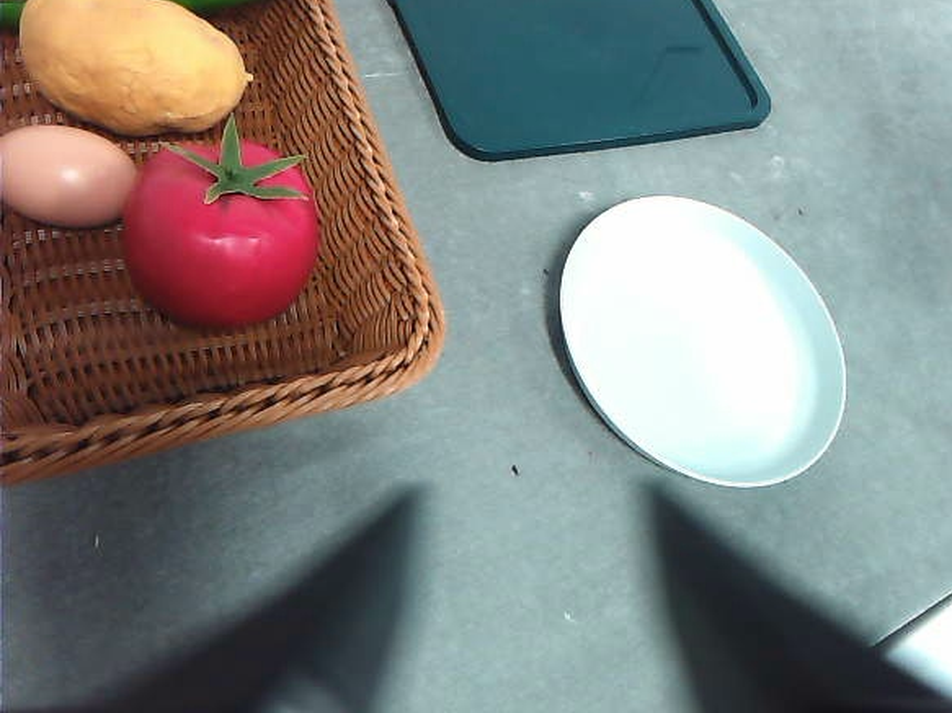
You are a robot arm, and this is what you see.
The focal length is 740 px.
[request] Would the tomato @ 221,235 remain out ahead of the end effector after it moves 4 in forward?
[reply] Yes
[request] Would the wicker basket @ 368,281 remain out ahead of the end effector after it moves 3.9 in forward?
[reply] Yes
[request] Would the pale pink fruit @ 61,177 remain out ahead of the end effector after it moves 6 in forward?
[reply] Yes
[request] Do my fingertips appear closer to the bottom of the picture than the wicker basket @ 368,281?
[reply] Yes
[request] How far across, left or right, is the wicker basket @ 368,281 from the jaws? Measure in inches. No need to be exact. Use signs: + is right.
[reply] -3
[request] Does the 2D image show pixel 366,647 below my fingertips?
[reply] Yes
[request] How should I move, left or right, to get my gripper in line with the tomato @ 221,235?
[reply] left
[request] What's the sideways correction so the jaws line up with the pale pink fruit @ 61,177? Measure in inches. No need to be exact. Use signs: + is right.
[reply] -8
